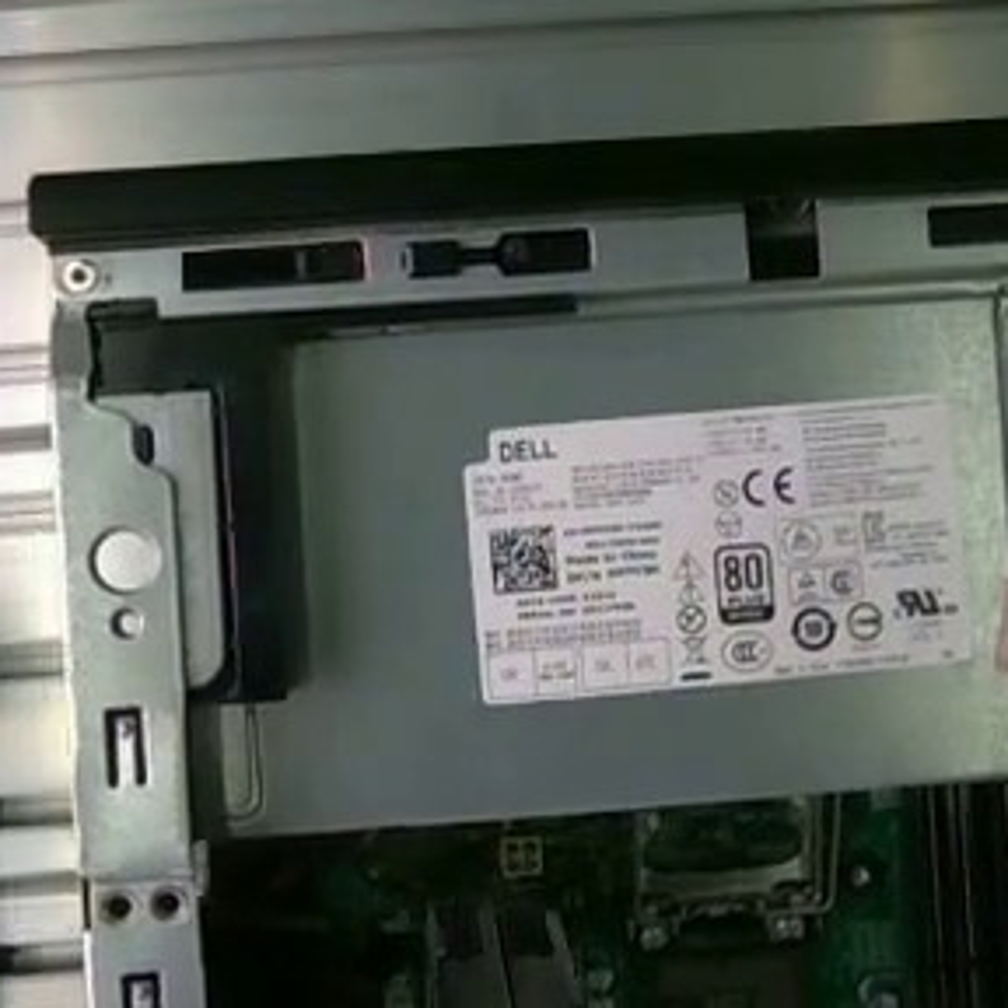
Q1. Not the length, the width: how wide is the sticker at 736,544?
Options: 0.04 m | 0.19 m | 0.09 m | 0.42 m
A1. 0.04 m

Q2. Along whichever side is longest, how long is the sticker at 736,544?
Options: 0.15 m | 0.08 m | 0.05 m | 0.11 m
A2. 0.08 m

